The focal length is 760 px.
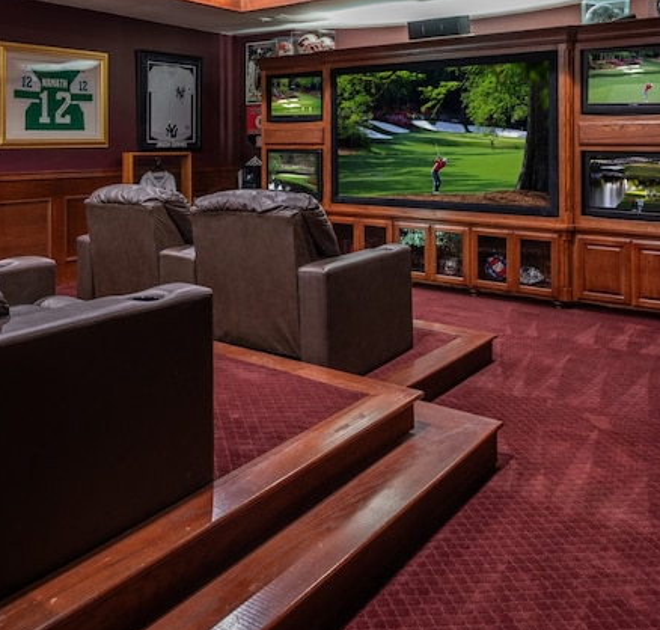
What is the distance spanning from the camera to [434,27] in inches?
238

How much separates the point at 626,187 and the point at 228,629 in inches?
178

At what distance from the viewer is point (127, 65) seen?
22.7ft

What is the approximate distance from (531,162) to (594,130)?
56 centimetres

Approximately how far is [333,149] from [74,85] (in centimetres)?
234

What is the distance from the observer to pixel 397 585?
2.16 meters

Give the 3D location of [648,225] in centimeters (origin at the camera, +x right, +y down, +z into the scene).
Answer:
(220, -62, 517)

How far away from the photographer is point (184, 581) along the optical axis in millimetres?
1870

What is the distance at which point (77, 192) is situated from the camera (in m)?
6.66

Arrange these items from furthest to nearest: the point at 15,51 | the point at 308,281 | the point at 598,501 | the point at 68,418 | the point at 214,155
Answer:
the point at 214,155 → the point at 15,51 → the point at 308,281 → the point at 598,501 → the point at 68,418

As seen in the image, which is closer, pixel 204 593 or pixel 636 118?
pixel 204 593

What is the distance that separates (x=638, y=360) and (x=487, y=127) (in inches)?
97.2

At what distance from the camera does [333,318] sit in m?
3.31

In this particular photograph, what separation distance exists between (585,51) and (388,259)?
2.77 metres

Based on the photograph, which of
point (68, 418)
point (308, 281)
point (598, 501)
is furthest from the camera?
point (308, 281)

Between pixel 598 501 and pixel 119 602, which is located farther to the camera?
pixel 598 501

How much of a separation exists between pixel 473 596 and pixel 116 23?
6248 mm

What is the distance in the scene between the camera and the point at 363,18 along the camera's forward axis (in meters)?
6.93

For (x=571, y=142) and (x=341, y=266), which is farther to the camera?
(x=571, y=142)

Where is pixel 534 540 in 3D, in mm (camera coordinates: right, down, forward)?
(637, 701, 2391)

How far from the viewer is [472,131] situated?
6079 millimetres

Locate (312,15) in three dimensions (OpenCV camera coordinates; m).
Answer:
(-0.16, -2.74, 6.80)

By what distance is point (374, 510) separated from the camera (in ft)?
7.50
